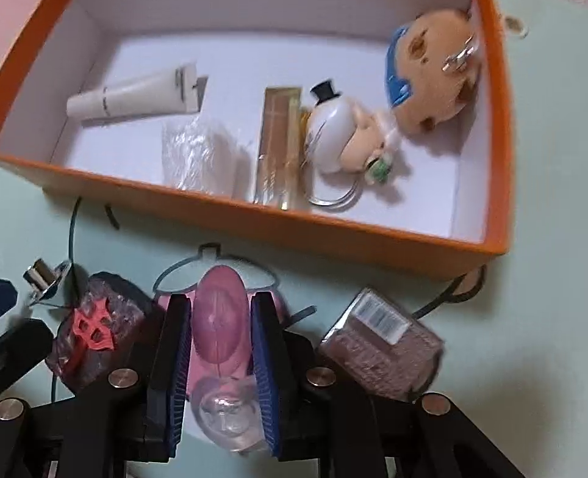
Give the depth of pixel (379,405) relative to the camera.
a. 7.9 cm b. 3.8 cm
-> a
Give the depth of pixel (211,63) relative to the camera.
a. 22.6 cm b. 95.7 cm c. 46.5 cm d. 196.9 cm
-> a
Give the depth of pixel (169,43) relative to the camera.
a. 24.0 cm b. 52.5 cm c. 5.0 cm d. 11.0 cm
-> a
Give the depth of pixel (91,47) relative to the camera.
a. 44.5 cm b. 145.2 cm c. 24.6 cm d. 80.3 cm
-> c
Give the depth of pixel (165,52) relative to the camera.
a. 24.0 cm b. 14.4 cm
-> a
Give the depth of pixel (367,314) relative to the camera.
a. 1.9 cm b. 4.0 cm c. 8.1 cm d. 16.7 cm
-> d
